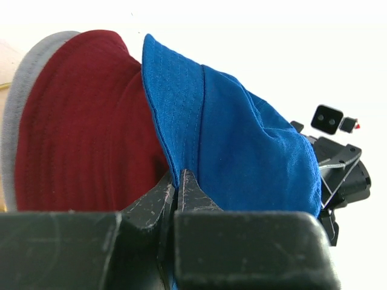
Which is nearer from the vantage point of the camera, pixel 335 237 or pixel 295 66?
pixel 335 237

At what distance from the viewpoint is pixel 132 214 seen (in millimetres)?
77

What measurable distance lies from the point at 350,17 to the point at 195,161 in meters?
0.689

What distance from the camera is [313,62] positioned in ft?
2.708

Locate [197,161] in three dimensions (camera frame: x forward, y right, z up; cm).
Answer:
(16.7, 0.6, -1.0)

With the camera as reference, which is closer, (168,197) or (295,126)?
(168,197)

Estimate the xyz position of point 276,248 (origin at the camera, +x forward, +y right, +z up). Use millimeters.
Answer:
(31, 11, -13)

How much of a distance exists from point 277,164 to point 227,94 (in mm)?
65

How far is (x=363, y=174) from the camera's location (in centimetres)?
38.3

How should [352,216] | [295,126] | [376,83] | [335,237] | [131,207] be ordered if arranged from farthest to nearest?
[376,83] → [352,216] → [335,237] → [295,126] → [131,207]

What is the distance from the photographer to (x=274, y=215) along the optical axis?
0.034 m

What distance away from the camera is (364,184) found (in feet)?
1.262

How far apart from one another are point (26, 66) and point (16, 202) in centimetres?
9.2

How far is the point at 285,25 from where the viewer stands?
639 millimetres

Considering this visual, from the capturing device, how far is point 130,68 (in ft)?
0.622

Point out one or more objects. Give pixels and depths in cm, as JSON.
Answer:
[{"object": "grey brim", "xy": [18, 121], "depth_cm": 15.5}]

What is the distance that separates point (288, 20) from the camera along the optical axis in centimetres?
61.9

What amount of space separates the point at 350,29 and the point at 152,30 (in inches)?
21.74
